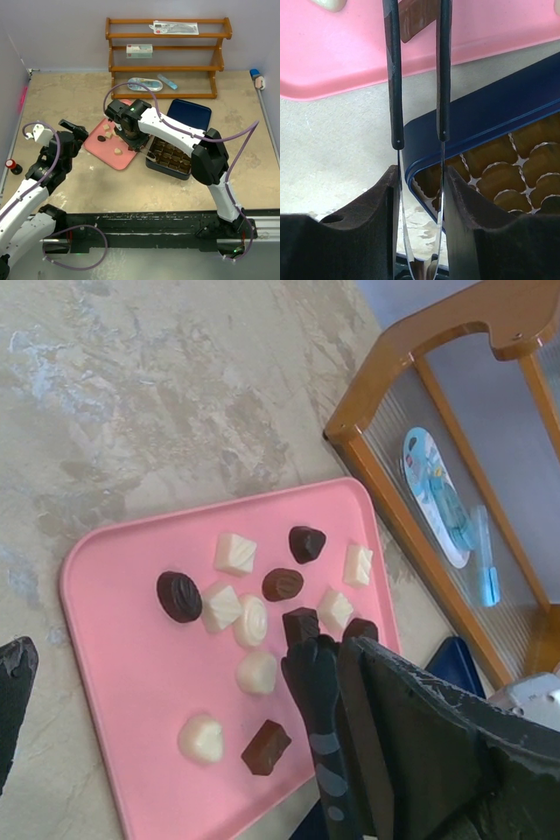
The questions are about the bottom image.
| sensor-to-chocolate near (x=236, y=552) distance | 348mm |
| the chocolate near (x=236, y=552) width estimate | 28mm |
